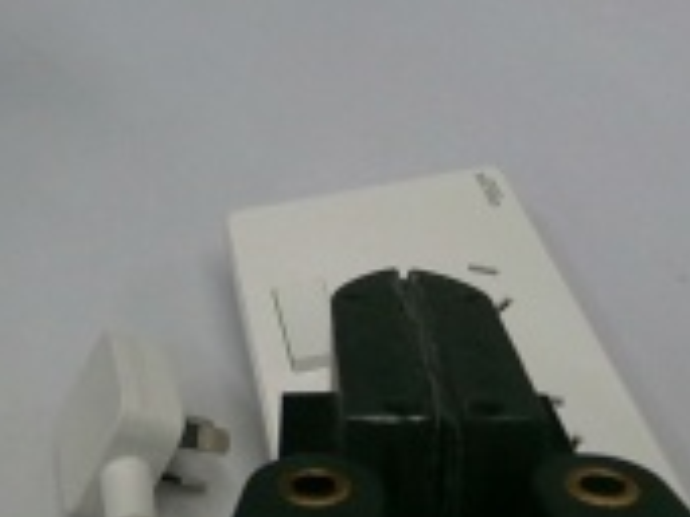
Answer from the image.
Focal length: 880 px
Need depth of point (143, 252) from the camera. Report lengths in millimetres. approx. 280 millimetres
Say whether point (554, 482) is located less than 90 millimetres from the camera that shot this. yes
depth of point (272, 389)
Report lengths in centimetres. approx. 21.1 centimetres
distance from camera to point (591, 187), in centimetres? approx. 29.7 centimetres
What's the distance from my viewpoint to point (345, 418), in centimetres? approx. 7.8 centimetres
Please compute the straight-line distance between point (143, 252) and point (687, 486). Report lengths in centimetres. approx. 17.2 centimetres
